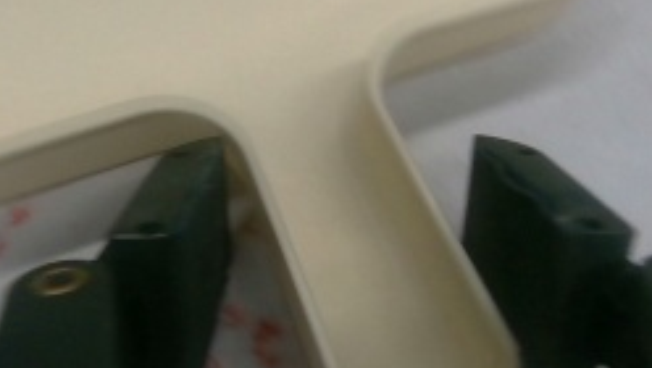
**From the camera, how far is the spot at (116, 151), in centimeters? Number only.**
9.9

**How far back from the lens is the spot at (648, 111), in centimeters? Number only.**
12.4

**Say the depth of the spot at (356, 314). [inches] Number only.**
3.8

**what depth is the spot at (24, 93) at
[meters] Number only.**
0.111

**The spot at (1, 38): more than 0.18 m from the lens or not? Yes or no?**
No.

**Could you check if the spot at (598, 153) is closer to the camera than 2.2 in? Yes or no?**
No.

